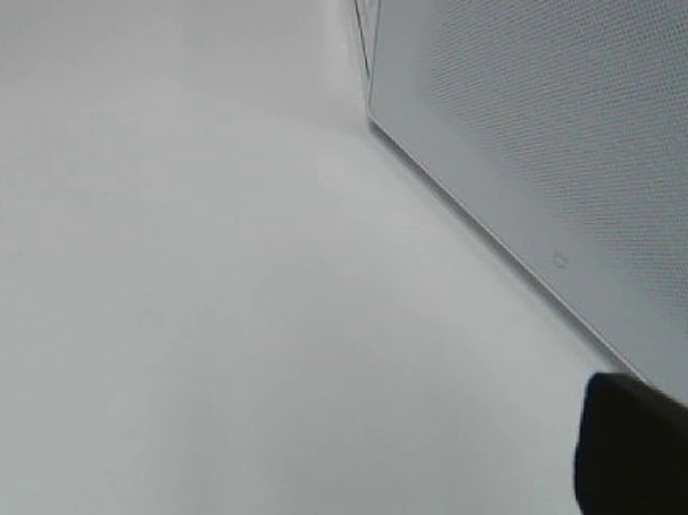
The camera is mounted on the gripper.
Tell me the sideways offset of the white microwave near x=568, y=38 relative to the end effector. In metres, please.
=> Close to 0.131 m right.
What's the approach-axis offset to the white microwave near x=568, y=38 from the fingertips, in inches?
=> Looks like 9.2 in.
